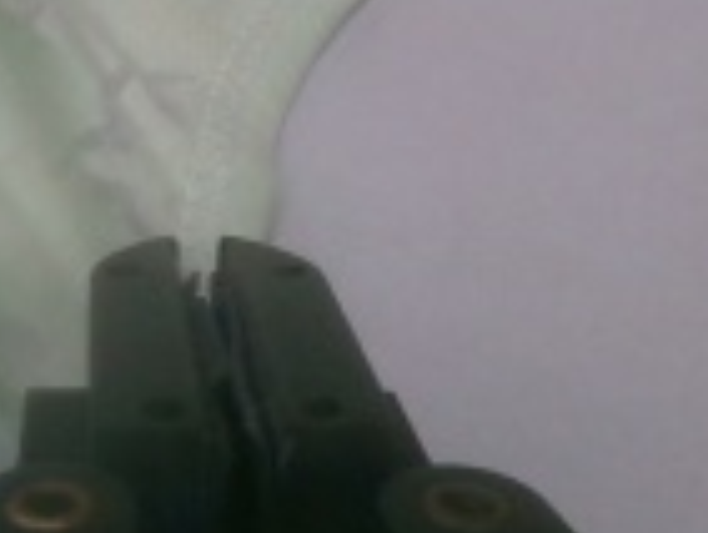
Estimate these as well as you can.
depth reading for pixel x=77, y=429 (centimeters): 7.8
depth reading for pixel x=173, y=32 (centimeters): 11.6
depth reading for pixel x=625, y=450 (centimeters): 10.8
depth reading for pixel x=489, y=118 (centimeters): 12.7
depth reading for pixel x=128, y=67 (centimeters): 11.0
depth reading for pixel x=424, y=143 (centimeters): 12.1
